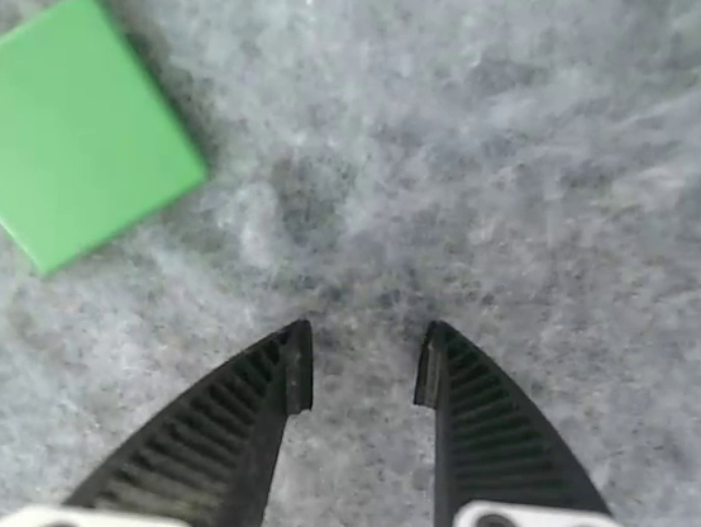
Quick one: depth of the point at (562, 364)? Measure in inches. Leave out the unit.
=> 5.0
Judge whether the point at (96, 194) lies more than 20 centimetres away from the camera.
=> no
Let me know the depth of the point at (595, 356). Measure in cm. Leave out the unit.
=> 12.6
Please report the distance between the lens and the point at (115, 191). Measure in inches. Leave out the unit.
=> 3.9
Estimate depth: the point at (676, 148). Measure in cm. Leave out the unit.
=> 10.9
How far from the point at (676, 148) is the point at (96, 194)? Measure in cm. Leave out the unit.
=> 10.7
